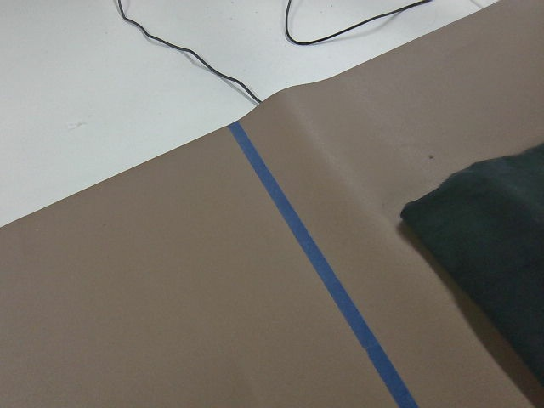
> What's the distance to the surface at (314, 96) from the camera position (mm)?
354mm
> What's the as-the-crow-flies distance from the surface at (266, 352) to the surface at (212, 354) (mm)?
35mm
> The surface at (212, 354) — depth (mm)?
256mm
